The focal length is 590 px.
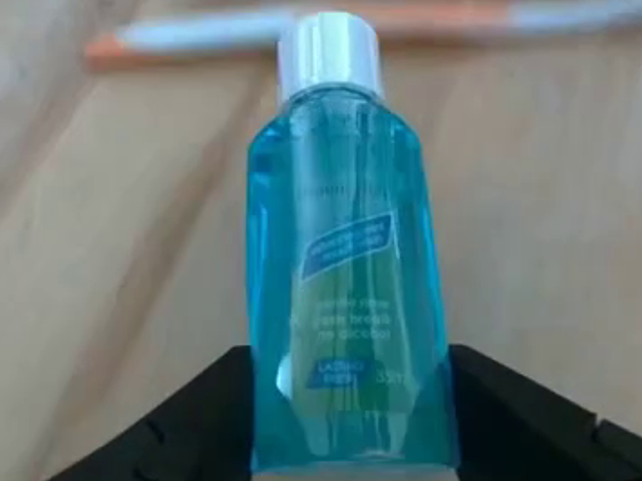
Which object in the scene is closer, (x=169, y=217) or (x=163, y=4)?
(x=169, y=217)

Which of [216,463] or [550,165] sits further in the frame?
[550,165]

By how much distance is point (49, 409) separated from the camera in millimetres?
124

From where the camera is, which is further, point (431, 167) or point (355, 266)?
point (431, 167)

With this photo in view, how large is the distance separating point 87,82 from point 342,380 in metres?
0.119

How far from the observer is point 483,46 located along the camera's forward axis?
0.553 feet

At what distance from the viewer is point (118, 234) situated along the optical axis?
0.467ft

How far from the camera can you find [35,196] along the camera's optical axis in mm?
147

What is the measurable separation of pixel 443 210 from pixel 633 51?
0.075 m

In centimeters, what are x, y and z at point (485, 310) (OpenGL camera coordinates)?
(3.8, -1.6, -13.6)

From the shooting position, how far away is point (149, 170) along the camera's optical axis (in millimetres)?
150

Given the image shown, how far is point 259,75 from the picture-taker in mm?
163

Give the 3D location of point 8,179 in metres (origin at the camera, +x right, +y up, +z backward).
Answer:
(-0.082, 0.016, -0.149)

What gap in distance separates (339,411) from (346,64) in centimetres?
7.2

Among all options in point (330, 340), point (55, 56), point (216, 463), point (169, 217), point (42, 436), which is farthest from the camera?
point (55, 56)

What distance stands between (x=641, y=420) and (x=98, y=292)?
12.4cm

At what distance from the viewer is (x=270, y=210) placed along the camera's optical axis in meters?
0.110

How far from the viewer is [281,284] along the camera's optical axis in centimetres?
10.2

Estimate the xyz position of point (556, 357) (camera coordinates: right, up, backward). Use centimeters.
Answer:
(5.2, -2.6, -13.1)

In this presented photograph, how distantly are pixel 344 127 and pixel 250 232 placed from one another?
1.05 inches

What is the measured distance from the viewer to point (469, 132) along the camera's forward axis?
0.156m

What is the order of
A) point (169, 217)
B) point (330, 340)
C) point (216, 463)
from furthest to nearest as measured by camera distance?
point (169, 217), point (330, 340), point (216, 463)

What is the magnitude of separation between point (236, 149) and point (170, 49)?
0.038 meters
